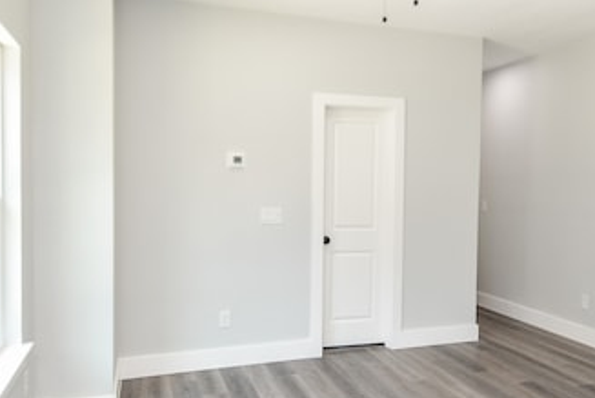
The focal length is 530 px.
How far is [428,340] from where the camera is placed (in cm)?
456

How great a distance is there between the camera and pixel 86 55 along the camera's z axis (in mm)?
3233

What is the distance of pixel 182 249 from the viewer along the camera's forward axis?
4038 mm

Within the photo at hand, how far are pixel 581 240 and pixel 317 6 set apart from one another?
3127 millimetres

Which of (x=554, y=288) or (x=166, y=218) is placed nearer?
(x=166, y=218)

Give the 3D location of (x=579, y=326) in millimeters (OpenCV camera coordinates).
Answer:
(2578, 1161, 4546)

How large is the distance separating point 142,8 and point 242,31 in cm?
72

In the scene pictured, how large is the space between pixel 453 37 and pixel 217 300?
302 centimetres

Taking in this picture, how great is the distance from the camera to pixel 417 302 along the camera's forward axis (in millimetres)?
4556

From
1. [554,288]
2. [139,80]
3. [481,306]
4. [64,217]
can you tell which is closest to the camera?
[64,217]

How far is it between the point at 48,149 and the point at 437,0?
2.74 metres

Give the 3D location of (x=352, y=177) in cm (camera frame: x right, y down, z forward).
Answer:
(49, -19, 450)

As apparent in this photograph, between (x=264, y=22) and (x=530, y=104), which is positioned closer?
(x=264, y=22)

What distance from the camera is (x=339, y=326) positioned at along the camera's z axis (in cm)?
451

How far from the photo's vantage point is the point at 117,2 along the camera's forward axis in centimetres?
387

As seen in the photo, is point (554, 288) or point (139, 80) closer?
point (139, 80)

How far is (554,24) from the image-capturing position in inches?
163

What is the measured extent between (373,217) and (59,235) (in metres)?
2.45

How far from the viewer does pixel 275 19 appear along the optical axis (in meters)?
4.15

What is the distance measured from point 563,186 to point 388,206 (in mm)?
1772

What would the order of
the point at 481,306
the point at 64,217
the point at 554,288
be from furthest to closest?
the point at 481,306
the point at 554,288
the point at 64,217

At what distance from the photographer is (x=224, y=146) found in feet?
13.4

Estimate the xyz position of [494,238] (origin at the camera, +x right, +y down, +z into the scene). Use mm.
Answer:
(2221, 450, 5697)
